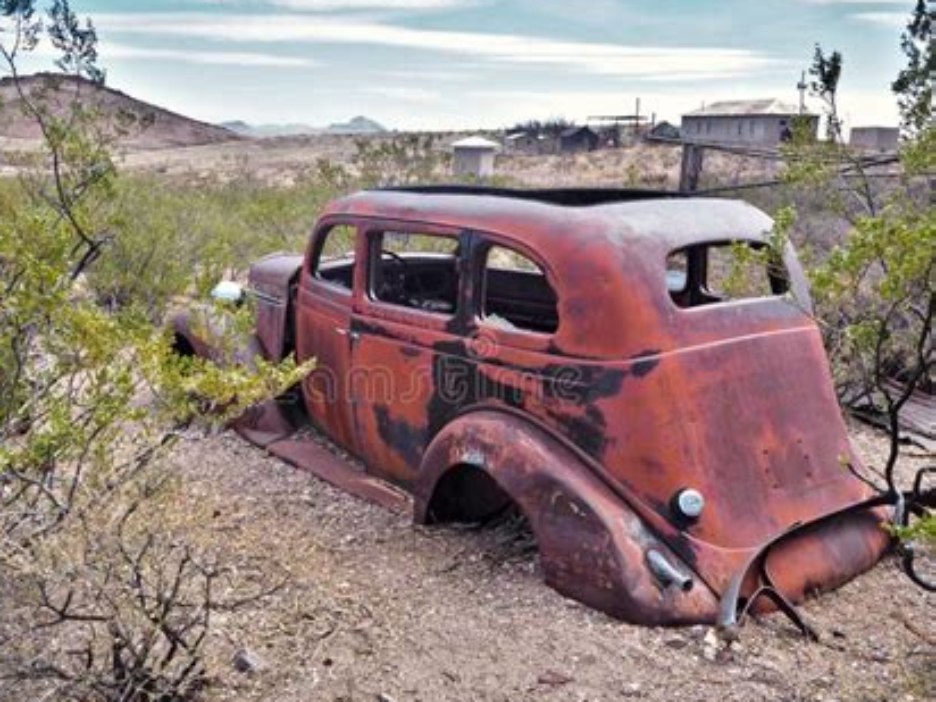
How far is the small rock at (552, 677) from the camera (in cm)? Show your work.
Edge pixels: (538, 675), (570, 682)
Physical size ≈ 11.9 cm
Apparent size = √((570 - 538)² + (682 - 675)²) = 33 px
Focal length ≈ 950 px
Depth = focal length · physical size / apparent size = 950 · 11.9 / 33 = 342.6 cm
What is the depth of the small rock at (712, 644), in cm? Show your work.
Edge pixels: (712, 627), (712, 661)
Physical size ≈ 13.0 cm
Apparent size = 661 - 627 = 34 px
Depth = focal length · physical size / apparent size = 950 · 13.0 / 34 = 363.2 cm
